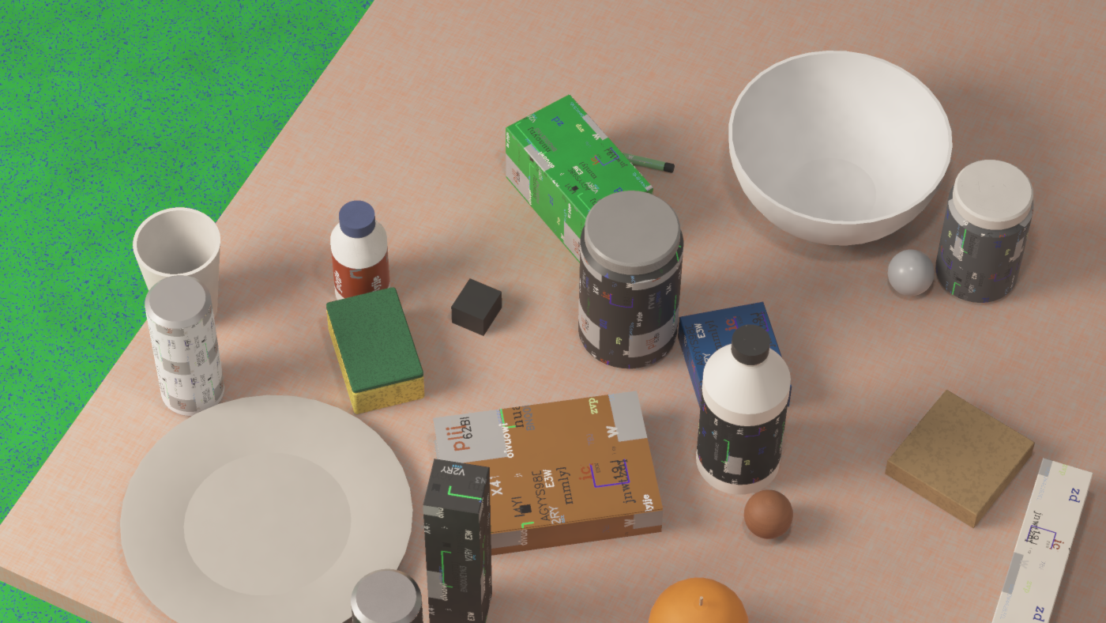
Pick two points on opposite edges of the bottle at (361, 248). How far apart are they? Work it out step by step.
Physical size ~ 4.7 cm
Edge pixels: (331, 251), (387, 246)
Apparent size = sqrt((387 - 331)**2 + (251 - 246)**2) = 56 px
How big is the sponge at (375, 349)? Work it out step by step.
Physical size ~ 10.0 cm
Edge pixels: (358, 295), (392, 404)
Apparent size = sqrt((392 - 358)**2 + (404 - 295)**2) = 114 px
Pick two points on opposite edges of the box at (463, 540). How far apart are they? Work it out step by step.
Physical size ~ 5.1 cm
Edge pixels: (425, 541), (490, 540)
Apparent size = sqrt((490 - 425)**2 + (541 - 540)**2) = 65 px
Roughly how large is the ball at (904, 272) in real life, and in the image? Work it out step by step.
Physical size ~ 3.9 cm
Edge pixels: (888, 272), (934, 272)
Apparent size = 934 - 888 = 46 px
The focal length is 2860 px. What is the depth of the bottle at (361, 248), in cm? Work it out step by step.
Depth = focal length * physical size / apparent size = 2860 * 4.7 / 56 = 240.0 cm
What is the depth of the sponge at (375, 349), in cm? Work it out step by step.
Depth = focal length * physical size / apparent size = 2860 * 10.0 / 114 = 250.9 cm
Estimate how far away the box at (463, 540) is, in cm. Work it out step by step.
Depth = focal length * physical size / apparent size = 2860 * 5.1 / 65 = 224.4 cm
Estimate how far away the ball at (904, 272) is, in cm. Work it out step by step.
Depth = focal length * physical size / apparent size = 2860 * 3.9 / 46 = 242.5 cm
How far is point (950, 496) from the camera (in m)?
2.322
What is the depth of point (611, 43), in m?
2.631
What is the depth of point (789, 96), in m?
2.536
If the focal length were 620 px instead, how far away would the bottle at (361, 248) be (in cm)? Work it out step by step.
Depth = focal length * physical size / apparent size = 620 * 4.7 / 56 = 52.0 cm
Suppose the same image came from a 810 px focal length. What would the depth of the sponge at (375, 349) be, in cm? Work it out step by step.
Depth = focal length * physical size / apparent size = 810 * 10.0 / 114 = 71.1 cm
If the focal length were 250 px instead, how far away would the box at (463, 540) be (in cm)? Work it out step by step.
Depth = focal length * physical size / apparent size = 250 * 5.1 / 65 = 19.6 cm
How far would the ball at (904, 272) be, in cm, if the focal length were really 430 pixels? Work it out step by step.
Depth = focal length * physical size / apparent size = 430 * 3.9 / 46 = 36.5 cm
